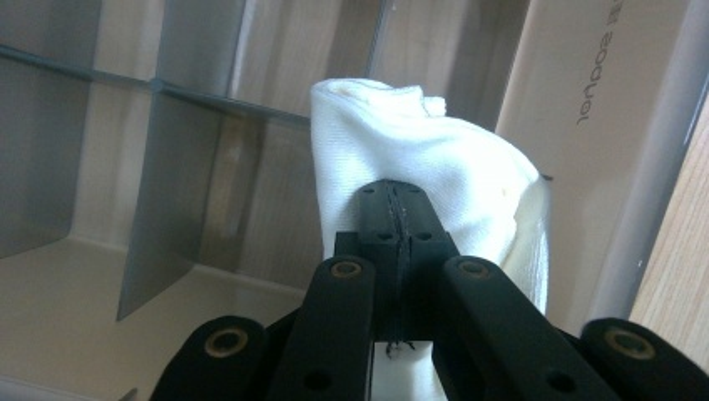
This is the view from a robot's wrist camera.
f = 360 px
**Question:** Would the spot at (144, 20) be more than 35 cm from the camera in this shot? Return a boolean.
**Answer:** False

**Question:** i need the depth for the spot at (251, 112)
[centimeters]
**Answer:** Roughly 14.8 cm

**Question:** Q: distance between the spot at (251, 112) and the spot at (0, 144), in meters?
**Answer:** Roughly 0.085 m

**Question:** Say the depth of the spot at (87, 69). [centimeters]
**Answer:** Roughly 14.7 cm

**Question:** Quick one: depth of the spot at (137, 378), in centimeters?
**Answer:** Roughly 9.4 cm

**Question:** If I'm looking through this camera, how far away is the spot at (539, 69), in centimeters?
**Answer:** Roughly 13.1 cm

